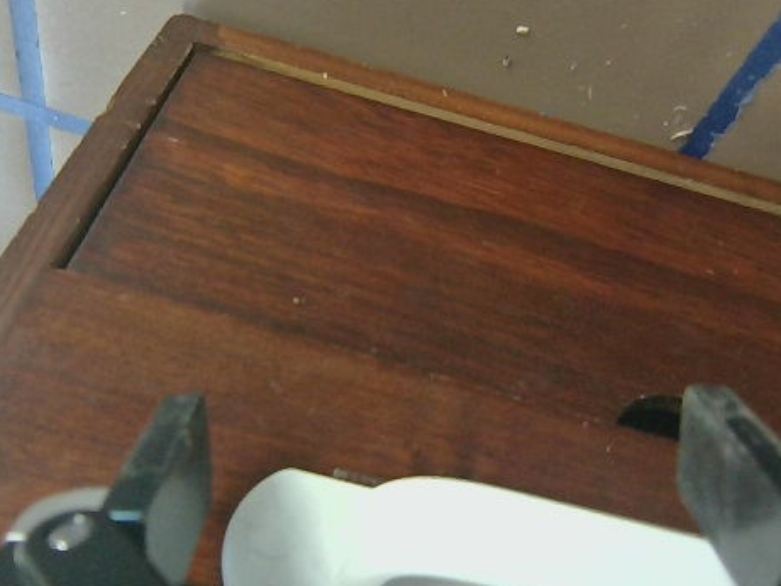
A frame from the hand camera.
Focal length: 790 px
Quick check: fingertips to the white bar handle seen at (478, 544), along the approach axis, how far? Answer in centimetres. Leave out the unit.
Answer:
1.2
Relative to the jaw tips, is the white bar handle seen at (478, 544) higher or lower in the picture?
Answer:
Lower
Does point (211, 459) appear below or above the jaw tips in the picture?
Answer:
Below
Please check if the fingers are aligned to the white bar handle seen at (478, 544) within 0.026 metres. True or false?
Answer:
False
